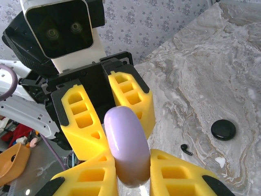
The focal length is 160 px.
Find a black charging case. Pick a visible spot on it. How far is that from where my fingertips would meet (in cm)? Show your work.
Where the fingertips would meet: at (132, 158), depth ~ 9.4 cm
Black charging case: at (223, 130), depth ~ 34.5 cm
Forward = object depth - fingertip depth = 34.5 - 9.4 = 25.1 cm
Right of the fingertips ~ 20.0 cm
Down from the fingertips ~ 3.5 cm
Straight-line distance = sqrt(forward**2 + right**2 + down**2) = sqrt(25.1**2 + 20.0**2 + 3.5**2) = 32.3 cm
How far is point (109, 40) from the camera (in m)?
0.687
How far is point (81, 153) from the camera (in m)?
0.113
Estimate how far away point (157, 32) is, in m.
0.732
